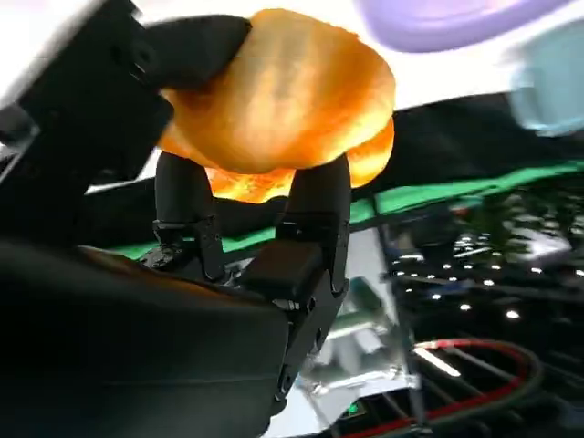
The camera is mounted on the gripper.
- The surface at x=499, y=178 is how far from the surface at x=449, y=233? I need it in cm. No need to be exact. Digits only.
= 247
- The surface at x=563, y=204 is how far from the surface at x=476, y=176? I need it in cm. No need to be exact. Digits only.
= 371
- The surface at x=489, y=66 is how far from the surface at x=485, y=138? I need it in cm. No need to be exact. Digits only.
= 43
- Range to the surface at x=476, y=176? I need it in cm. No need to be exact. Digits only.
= 83
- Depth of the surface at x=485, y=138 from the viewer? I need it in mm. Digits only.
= 794
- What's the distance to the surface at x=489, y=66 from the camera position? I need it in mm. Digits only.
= 412
